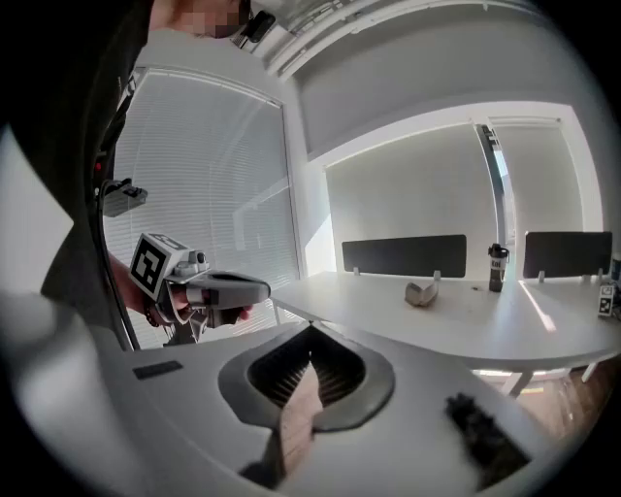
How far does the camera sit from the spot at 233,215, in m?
0.805
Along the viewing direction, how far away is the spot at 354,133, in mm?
893
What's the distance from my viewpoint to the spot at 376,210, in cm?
103.2
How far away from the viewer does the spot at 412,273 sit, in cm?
75.9
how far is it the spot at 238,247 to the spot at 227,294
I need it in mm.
748
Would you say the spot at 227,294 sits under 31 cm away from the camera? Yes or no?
Yes
